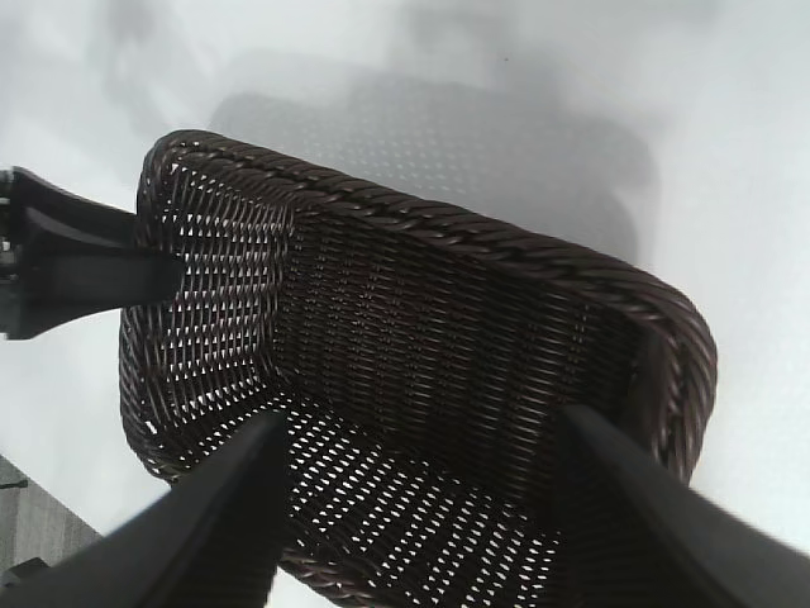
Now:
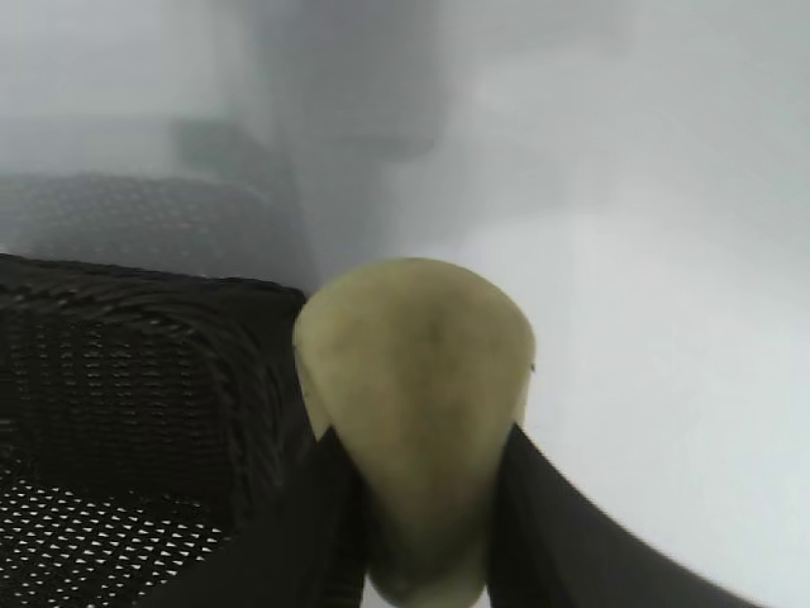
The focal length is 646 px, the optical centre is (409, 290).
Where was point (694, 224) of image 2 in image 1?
out of view
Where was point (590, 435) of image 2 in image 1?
out of view
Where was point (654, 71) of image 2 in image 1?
out of view
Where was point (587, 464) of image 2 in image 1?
out of view
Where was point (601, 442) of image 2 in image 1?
out of view
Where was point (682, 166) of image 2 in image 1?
out of view
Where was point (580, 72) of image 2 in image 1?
out of view
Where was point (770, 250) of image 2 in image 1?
out of view
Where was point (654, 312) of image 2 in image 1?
out of view
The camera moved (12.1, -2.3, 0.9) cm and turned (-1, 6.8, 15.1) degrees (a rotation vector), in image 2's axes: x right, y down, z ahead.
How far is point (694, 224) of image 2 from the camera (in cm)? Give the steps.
Same point in image 1: out of view, so can't triangulate
Depth ≈ 24.7 cm
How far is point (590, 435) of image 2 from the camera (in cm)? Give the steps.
Same point in image 1: out of view, so can't triangulate
Depth ≈ 27.2 cm
